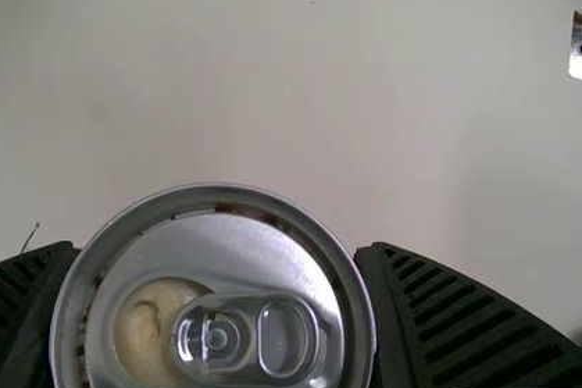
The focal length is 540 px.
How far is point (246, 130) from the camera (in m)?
0.26
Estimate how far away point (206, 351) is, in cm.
9.6
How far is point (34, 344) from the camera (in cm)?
9.2
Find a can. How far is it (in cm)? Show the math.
Location: (211, 333)
Opposite edges: (50, 349), (374, 349)
Apparent size = 374 - 50 = 324 px
Actual size ≈ 5.7 cm
Distance = focal length × actual size / apparent size = 540 × 5.7 / 324 = 9.5 cm
